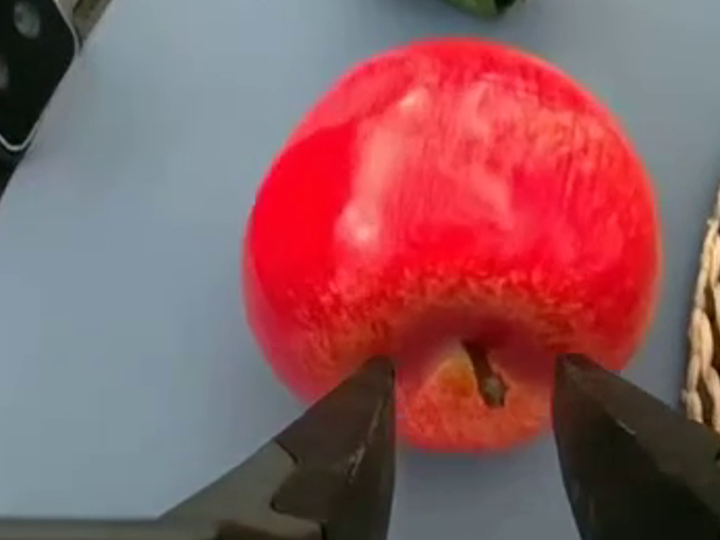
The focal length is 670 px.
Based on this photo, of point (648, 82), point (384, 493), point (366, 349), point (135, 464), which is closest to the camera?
point (384, 493)

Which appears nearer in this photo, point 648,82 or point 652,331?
point 652,331

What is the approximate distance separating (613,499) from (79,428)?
4.85 inches

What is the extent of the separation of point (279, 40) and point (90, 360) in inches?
4.35

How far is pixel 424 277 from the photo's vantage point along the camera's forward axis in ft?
0.340

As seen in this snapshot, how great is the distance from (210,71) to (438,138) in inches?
4.68

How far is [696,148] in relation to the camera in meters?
0.197

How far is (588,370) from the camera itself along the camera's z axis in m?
0.095

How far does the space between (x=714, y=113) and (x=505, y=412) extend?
0.142 metres

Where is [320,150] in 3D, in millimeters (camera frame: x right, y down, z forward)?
(-6, -20, 115)

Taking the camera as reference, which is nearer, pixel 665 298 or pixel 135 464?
pixel 135 464

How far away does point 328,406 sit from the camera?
84 mm

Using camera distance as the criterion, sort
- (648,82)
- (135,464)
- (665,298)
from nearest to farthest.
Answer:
(135,464) → (665,298) → (648,82)

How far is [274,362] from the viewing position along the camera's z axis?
0.409 ft

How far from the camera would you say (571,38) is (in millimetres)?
215

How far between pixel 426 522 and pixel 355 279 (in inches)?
2.84

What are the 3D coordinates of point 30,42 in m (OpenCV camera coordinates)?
(-0.085, -0.059, 0.179)

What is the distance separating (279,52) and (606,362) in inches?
5.58

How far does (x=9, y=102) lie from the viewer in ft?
0.578

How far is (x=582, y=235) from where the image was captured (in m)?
0.105

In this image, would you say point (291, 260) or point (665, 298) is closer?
point (291, 260)

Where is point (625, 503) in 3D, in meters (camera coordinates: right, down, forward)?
(0.031, 0.027, 0.076)

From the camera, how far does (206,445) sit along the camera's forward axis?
0.157 m
